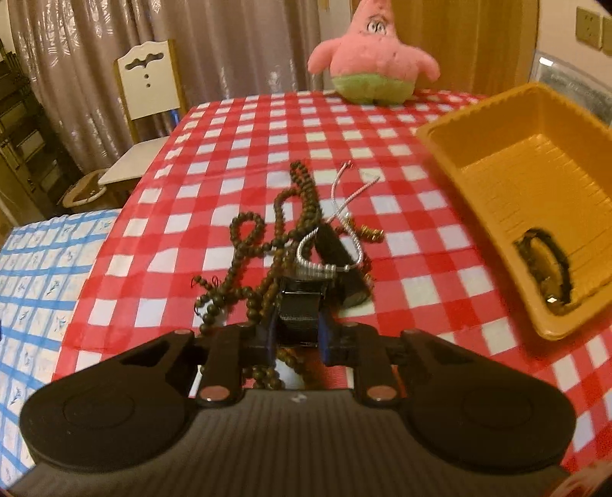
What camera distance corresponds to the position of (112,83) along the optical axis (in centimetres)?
111.4

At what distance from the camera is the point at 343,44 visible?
1.332 feet

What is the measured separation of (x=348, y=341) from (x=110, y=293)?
0.228m

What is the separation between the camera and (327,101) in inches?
19.35

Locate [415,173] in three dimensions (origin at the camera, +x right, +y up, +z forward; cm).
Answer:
(13.9, 8.2, 31.3)

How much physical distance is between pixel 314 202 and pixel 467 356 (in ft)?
0.726

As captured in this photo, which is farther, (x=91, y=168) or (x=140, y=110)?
(x=91, y=168)

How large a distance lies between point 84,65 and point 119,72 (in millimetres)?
293

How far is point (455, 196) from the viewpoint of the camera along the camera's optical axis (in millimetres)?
279

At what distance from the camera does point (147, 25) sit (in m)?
0.936

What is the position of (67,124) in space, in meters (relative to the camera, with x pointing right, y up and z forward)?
(-1.515, 0.769, 1.278)

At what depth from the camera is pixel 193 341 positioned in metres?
0.089

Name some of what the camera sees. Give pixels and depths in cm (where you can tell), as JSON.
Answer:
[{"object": "red-checked tablecloth", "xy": [401, 245], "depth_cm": 24.0}, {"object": "black band", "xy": [298, 306]}, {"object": "dark bracelet", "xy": [547, 263]}, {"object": "silver bead chain", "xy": [336, 214]}, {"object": "white chair", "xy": [147, 81], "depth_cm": 110.1}, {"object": "blue-checked cloth", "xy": [34, 287]}]

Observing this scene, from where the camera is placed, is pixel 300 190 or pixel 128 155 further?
pixel 128 155

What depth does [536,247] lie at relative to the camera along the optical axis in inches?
7.02

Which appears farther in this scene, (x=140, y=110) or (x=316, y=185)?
(x=140, y=110)

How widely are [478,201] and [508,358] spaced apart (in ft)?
0.417

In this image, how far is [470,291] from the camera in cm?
19.8
